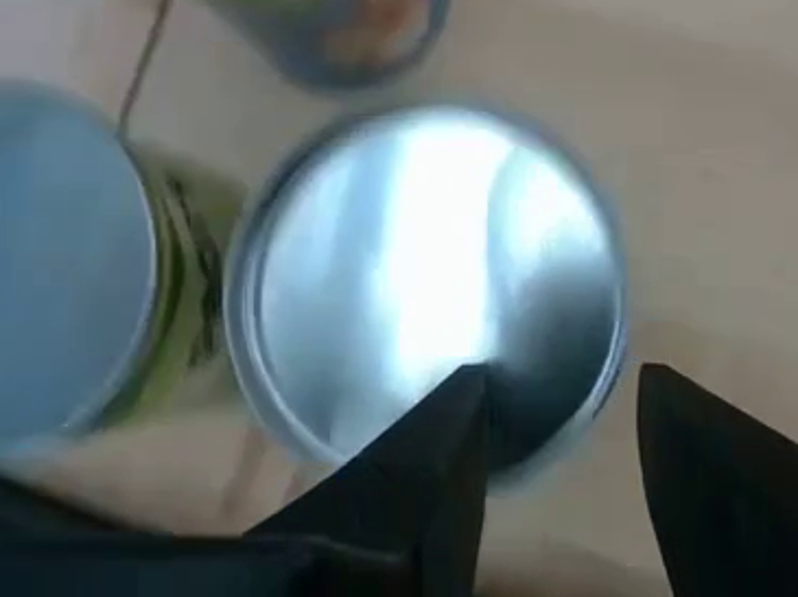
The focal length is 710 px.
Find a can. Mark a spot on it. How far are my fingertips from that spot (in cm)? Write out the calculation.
Where the fingertips would meet: at (559, 392), depth ≈ 11.0 cm
Can: at (18, 248), depth ≈ 12.4 cm
Forward = object depth - fingertip depth = 12.4 - 11.0 = 1.4 cm
Right of the fingertips ≈ -9.4 cm
Down from the fingertips ≈ -2.3 cm
Straight-line distance = √(forward² + right² + down²) = √(1.4² + (-9.4)² + (-2.3)²) = 9.8 cm
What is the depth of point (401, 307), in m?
0.117
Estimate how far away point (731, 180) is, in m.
0.209
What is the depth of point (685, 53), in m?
0.215
